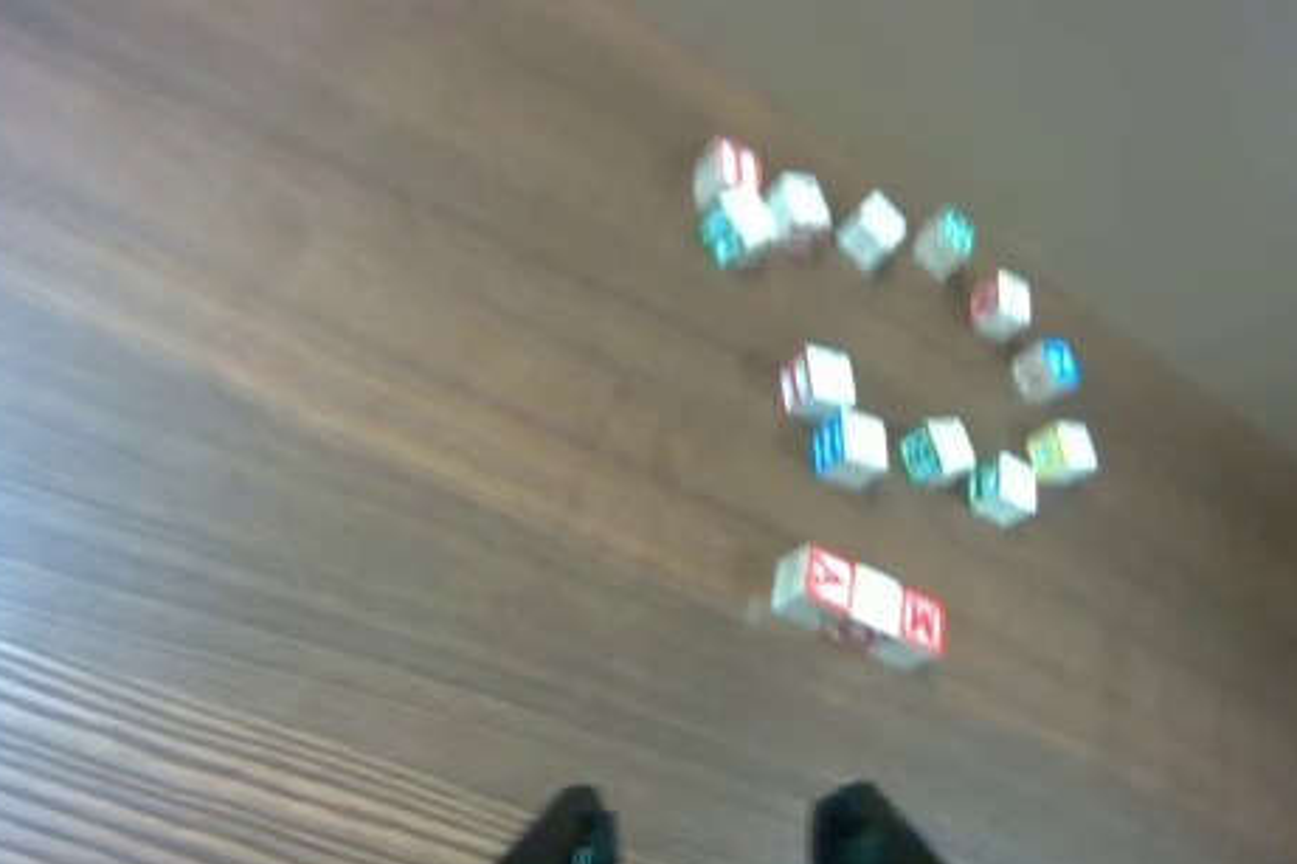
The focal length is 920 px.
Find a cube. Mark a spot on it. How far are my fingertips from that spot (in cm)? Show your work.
Where the fingertips would meet: pixel (716, 833), depth ≈ 9.5 cm
Cube: pixel (935, 448), depth ≈ 53.8 cm
Ahead = object depth − fingertip depth = 53.8 − 9.5 = 44.3 cm
Right of the fingertips ≈ 12.4 cm
Down from the fingertips ≈ -7.0 cm
Distance = √(ahead² + right² + down²) = √(44.3² + 12.4² + (-7.0)²) = 46.5 cm
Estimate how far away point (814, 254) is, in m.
0.587
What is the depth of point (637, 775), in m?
0.393
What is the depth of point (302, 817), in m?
0.326
